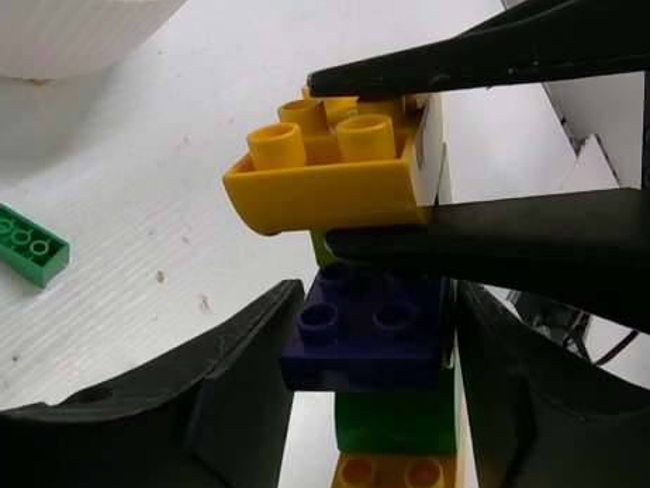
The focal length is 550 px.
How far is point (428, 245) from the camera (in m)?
0.097
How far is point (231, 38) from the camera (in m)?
0.347
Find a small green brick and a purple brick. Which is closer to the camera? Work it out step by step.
Small green brick: pixel (26, 245), depth ≈ 22.2 cm
Purple brick: pixel (373, 332), depth ≈ 11.1 cm
Compare the depths: 11.1 < 22.2
Answer: purple brick
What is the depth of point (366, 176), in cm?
8.9
